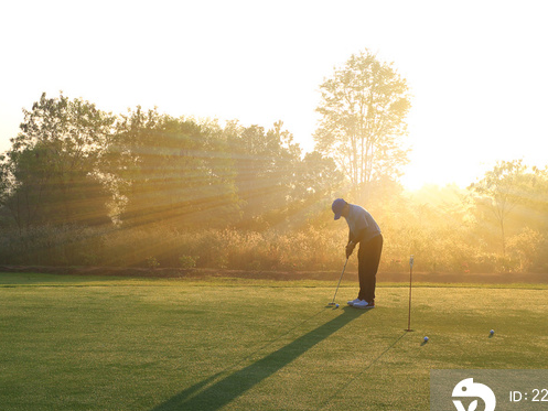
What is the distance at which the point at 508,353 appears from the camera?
6.25m

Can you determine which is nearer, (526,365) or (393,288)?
(526,365)

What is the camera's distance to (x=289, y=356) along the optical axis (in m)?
5.93

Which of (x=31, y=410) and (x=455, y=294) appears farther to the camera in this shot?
(x=455, y=294)

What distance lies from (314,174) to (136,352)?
4725cm

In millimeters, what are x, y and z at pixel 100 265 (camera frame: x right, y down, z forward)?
(-7772, 2672, 22981)

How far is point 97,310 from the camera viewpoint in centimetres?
914

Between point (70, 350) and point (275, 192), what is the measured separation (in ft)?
154

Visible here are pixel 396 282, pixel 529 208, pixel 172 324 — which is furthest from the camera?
pixel 529 208

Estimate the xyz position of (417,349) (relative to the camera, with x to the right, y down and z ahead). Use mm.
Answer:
(1736, 1755, 6332)

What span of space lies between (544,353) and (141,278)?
15496 millimetres

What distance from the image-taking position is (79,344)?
637 cm

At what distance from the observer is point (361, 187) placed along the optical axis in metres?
43.9

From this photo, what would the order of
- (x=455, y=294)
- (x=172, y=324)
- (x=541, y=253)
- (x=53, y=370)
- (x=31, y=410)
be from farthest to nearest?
(x=541, y=253), (x=455, y=294), (x=172, y=324), (x=53, y=370), (x=31, y=410)

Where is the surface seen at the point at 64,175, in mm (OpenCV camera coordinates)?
(-16715, -2370, 40902)

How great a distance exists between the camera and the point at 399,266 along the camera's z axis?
803 inches

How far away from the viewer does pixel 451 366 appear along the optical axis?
5.57 meters

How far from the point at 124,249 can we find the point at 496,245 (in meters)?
20.5

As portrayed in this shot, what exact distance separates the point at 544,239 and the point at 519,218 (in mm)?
12389

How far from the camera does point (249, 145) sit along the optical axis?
54660mm

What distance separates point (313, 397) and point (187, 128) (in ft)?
134

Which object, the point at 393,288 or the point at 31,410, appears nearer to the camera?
the point at 31,410

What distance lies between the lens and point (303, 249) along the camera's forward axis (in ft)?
71.7
